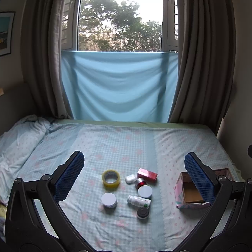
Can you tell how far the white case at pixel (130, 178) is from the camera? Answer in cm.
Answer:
I'd estimate 62.6 centimeters.
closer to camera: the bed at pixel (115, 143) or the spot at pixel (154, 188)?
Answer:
The spot at pixel (154, 188), I think.
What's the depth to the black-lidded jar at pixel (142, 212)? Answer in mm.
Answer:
Roughly 428 millimeters from the viewpoint.
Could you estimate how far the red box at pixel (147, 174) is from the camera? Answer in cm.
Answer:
I'd estimate 61.4 centimeters.
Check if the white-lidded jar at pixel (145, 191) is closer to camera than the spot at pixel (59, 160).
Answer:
yep
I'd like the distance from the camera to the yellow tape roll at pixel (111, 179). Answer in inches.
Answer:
About 24.9 inches.
